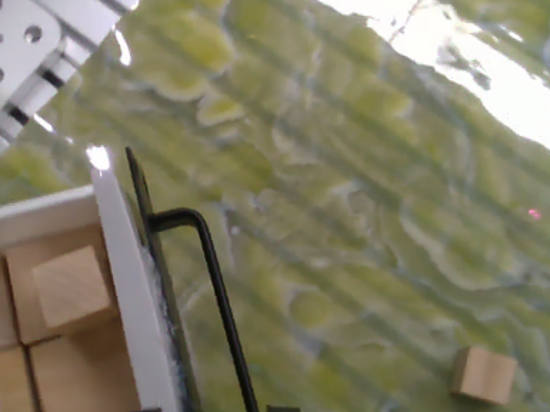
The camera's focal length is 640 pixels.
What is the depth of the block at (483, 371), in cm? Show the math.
Physical size: about 3.2 cm
Edge pixels: (477, 398), (489, 352)
Size in the image = sqrt((489 - 477)^2 + (398 - 352)^2) = 48 px
Distance = focal length * physical size / size in the image = 640 * 3.2 / 48 = 42.7 cm
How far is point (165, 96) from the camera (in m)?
0.522
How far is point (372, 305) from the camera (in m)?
0.464
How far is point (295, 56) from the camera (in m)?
0.508
